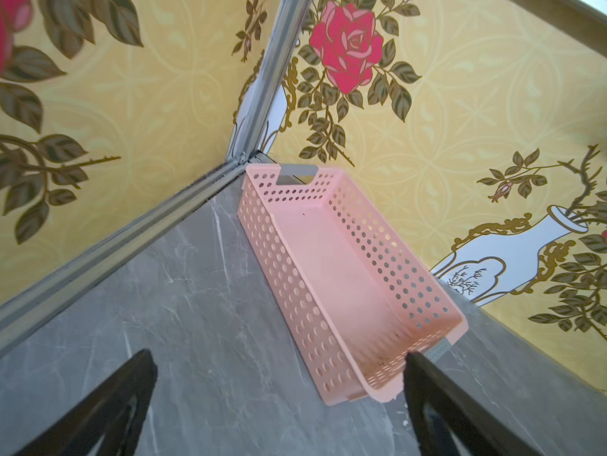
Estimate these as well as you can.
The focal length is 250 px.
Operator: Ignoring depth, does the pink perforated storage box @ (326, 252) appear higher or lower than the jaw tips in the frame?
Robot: Higher.
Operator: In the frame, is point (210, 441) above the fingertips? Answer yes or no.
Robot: No.
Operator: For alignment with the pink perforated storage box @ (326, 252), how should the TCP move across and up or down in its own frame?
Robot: Right 8.9 cm / down 15.2 cm.
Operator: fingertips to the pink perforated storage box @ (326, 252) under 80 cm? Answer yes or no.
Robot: Yes.
